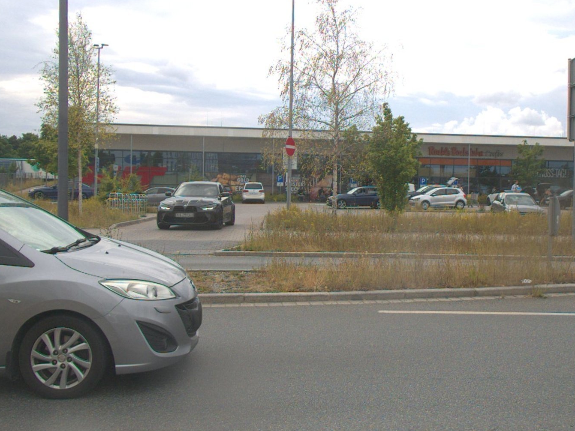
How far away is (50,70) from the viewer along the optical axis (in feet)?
78.4

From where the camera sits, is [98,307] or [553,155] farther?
[553,155]

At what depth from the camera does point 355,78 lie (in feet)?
77.5

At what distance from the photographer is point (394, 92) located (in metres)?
24.0

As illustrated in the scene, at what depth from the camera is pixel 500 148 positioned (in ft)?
234

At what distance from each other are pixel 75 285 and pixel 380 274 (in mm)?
5316

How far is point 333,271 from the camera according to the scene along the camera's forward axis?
970cm

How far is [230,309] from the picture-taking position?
28.0ft

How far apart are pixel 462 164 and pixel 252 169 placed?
21.7 metres

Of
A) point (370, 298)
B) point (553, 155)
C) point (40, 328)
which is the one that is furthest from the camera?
point (553, 155)

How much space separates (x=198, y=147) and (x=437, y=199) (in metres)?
29.3

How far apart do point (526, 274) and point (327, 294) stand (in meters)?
3.16

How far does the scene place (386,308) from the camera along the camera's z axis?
8581 millimetres

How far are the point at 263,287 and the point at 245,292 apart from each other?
0.46m

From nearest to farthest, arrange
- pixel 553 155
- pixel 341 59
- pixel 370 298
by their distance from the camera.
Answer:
pixel 370 298 → pixel 341 59 → pixel 553 155

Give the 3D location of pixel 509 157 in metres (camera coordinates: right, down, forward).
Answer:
(23.36, -5.82, 71.59)

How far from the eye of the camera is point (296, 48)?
24.6m

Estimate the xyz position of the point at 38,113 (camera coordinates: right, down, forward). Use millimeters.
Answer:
(-8289, -3255, 23697)

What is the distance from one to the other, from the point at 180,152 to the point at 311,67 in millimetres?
44884

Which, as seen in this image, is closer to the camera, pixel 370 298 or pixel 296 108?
pixel 370 298

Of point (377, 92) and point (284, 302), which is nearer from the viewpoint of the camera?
point (284, 302)

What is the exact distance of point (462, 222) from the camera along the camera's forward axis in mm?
21739

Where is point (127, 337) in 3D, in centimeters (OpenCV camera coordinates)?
(-123, 89, 544)
